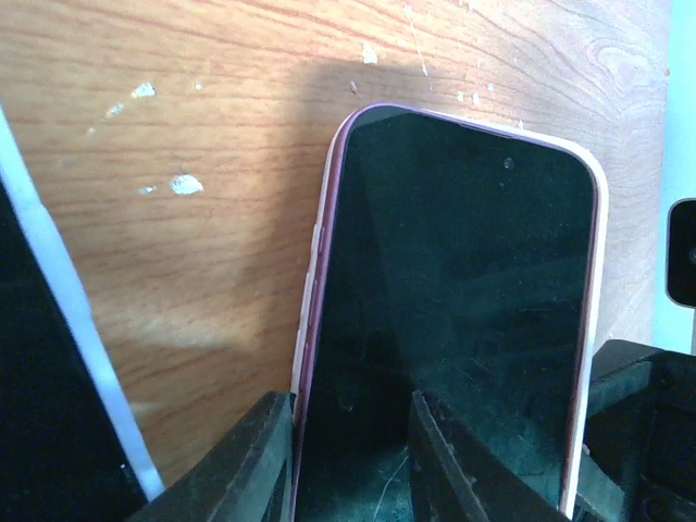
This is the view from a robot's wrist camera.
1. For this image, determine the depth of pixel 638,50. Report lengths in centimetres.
36.9
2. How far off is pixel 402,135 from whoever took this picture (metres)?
0.099
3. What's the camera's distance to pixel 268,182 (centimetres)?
9.8
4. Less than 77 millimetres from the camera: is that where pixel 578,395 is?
no
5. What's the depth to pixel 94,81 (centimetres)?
7.1
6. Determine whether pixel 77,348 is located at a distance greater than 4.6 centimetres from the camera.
yes
